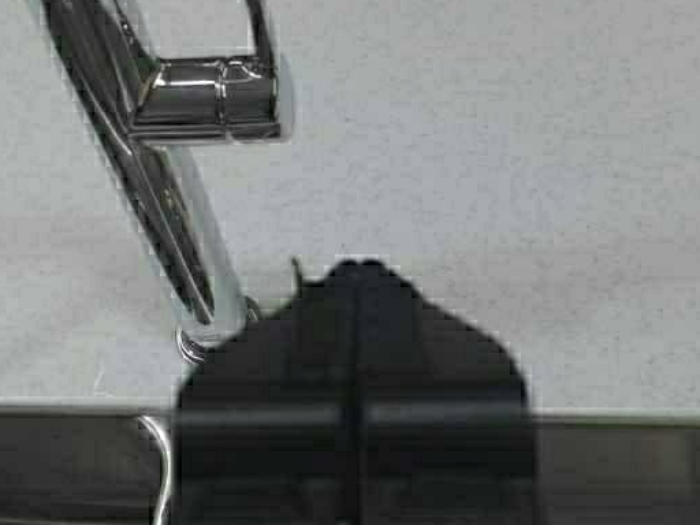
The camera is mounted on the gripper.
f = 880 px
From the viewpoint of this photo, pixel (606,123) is 0.540 m away.
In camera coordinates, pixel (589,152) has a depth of 0.527 m.
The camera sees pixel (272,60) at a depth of 0.345 m.
